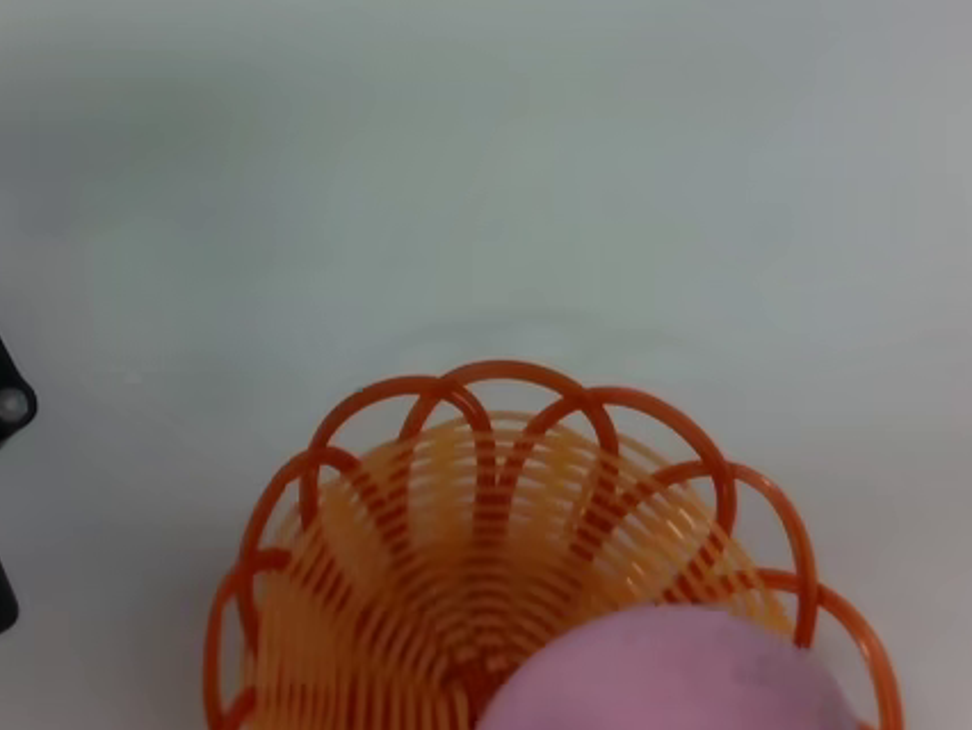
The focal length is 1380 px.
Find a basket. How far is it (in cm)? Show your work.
Pixel: (425, 564)
Edges: (240, 558), (813, 558)
Apparent size = 813 - 240 = 573 px
Real size ≈ 11.1 cm
Distance from the camera = focal length × real size / apparent size = 1380 × 11.1 / 573 = 26.7 cm
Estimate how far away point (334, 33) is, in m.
0.40
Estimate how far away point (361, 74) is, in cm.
39.5
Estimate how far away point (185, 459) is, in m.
0.32
